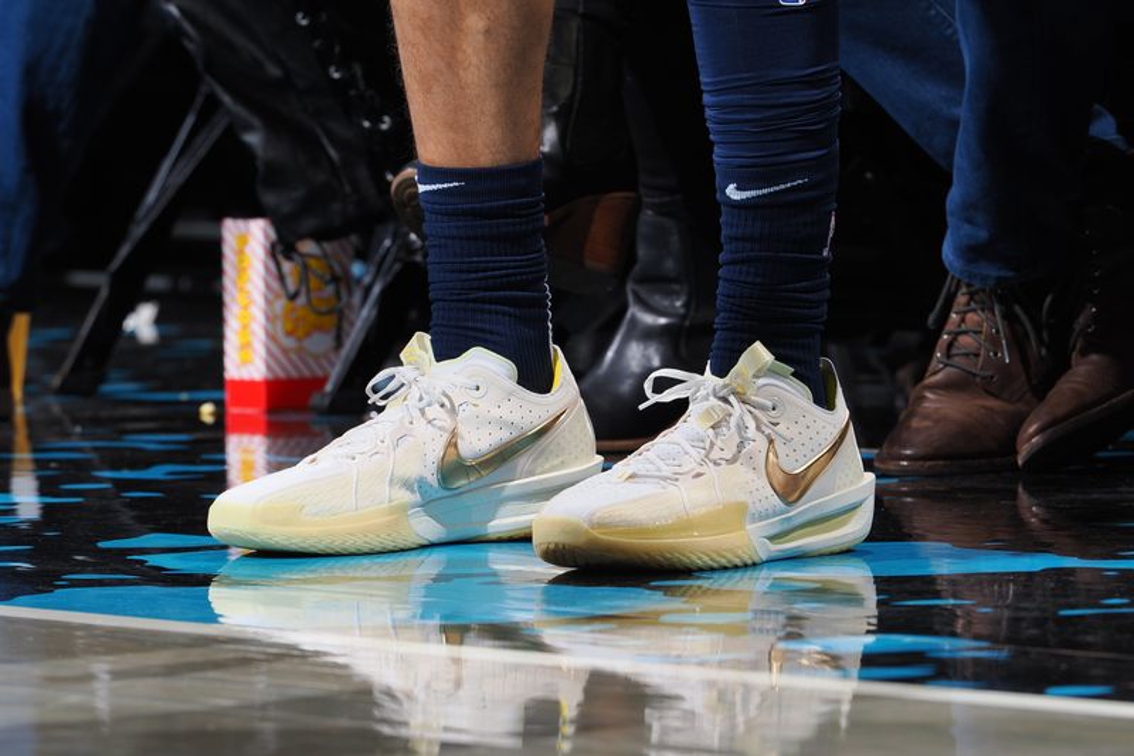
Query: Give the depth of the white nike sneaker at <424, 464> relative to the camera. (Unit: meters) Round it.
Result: 2.0
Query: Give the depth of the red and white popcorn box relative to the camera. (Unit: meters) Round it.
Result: 3.3
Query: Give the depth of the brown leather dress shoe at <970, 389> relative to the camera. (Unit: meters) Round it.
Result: 2.5
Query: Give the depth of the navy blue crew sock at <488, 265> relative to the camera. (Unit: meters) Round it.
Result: 2.0
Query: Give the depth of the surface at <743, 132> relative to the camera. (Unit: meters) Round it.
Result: 1.9
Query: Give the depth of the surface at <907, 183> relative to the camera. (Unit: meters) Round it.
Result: 3.1
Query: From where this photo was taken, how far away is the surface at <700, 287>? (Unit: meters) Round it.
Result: 2.7
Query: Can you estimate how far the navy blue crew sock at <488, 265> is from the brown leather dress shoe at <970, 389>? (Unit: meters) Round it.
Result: 0.6
